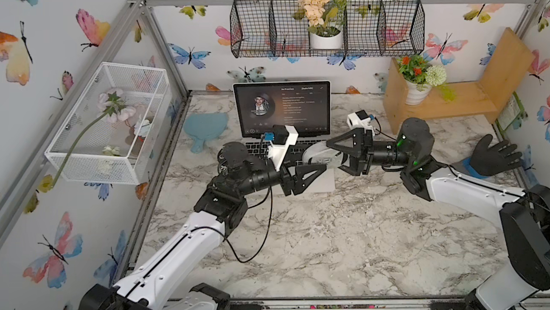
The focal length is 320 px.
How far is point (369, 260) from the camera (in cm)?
84.7
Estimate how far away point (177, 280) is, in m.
0.473
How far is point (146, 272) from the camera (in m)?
0.452
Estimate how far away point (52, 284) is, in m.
0.669
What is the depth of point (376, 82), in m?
1.209
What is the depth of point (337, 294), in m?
0.798
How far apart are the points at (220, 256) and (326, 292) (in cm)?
29.4
